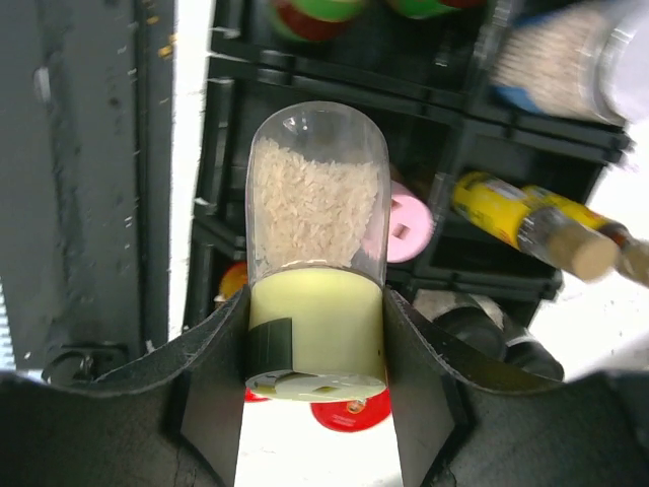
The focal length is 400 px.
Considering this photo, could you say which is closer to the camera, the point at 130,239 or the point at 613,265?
the point at 613,265

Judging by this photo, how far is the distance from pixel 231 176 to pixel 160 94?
8.3 centimetres

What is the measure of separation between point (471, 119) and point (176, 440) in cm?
25.7

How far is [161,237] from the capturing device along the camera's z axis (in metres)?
0.358

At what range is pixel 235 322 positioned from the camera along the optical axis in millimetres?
113

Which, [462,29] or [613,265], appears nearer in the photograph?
[613,265]

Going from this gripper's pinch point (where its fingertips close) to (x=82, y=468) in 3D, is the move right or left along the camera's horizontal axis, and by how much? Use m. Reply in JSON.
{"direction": "left", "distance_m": 0.027}

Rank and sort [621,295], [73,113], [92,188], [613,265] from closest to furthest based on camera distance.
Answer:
[613,265]
[73,113]
[92,188]
[621,295]

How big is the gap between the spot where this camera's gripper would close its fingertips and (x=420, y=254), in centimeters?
16.9

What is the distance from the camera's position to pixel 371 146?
0.156 m

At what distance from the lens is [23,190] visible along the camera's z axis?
0.313 metres

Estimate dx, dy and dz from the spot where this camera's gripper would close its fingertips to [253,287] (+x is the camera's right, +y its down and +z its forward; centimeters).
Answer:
(-2.2, -0.6, -1.2)

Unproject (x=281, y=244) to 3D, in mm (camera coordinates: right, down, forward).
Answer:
(-14, 0, 135)

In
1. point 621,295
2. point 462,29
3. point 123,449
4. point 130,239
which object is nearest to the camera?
point 123,449

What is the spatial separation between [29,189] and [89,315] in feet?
0.404

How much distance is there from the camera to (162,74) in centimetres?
30.8

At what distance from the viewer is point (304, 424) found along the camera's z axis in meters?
0.466

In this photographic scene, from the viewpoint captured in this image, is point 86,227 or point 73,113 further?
point 86,227

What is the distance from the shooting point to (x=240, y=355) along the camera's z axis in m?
0.118

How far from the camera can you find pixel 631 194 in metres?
0.403

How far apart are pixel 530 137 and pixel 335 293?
0.741ft

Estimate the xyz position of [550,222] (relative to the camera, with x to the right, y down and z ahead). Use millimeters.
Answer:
(147, -14, 254)

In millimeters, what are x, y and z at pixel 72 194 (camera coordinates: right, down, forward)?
(-205, -41, 321)

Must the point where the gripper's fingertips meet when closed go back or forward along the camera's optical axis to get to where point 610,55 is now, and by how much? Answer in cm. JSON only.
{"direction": "forward", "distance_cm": 3.6}

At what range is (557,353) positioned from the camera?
480mm

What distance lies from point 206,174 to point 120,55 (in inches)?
4.20

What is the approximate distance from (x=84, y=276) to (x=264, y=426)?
0.257 m
